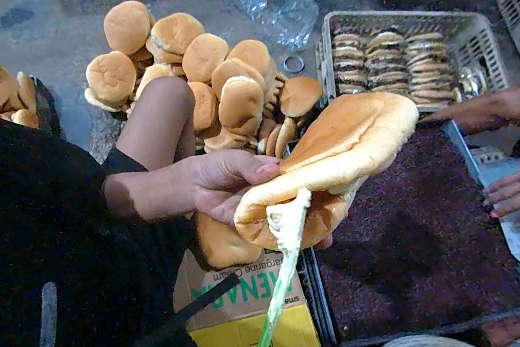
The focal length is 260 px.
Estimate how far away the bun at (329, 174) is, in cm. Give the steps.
Edge pixels: (402, 96), (259, 248)
Actual size ≈ 13.3 cm
Size in the image = √((402 - 259)² + (248 - 96)²) = 209 px
Distance = focal length × actual size / size in the image = 260 × 13.3 / 209 = 16.5 cm
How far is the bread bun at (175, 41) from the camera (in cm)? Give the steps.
Edge pixels: (190, 15), (155, 61)
Actual size ≈ 20.3 cm
Size in the image = √((190 - 155)² + (61 - 15)²) = 58 px
Distance = focal length × actual size / size in the image = 260 × 20.3 / 58 = 91.0 cm
